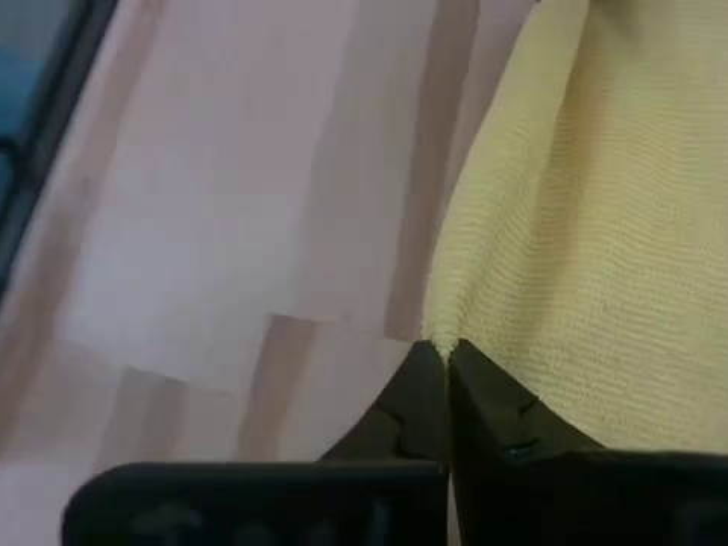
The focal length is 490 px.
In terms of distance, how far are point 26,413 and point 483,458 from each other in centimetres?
15.5

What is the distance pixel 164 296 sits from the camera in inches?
6.28

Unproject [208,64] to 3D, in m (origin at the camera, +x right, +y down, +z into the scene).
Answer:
(-0.056, -0.076, 0.180)

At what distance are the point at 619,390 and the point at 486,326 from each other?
3.7cm

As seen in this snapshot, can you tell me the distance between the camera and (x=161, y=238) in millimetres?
165

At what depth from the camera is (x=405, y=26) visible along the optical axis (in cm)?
16.7

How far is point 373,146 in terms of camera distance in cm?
15.7

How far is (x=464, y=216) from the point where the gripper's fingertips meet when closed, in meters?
0.037

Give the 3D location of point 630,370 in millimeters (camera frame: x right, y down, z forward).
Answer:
(67, 24, 119)

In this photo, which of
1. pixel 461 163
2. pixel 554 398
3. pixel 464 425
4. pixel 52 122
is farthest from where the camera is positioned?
pixel 52 122

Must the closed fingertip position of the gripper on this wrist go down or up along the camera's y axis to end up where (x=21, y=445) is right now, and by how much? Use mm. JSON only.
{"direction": "down", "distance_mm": 35}

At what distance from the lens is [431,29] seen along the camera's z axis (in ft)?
0.538

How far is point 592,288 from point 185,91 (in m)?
0.152

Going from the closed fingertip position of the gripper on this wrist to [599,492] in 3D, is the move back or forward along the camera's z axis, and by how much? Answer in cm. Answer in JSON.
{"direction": "back", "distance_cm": 6.9}

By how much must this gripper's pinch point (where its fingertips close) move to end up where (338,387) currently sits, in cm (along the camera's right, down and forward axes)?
(-2.2, 1.3, 3.1)

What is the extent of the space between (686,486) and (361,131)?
142 millimetres

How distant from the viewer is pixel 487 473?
68 millimetres

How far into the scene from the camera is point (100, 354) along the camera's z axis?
0.522ft

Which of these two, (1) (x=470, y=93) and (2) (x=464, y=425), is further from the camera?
(1) (x=470, y=93)

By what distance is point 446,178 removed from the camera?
149 mm

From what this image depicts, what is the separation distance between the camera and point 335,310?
14.6 centimetres

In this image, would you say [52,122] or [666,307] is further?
[52,122]

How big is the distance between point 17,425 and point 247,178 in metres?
0.108

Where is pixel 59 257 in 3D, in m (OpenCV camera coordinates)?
(-0.105, -0.006, 0.172)

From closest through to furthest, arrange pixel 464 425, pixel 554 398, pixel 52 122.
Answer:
pixel 464 425, pixel 554 398, pixel 52 122

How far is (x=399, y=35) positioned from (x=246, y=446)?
0.461 ft
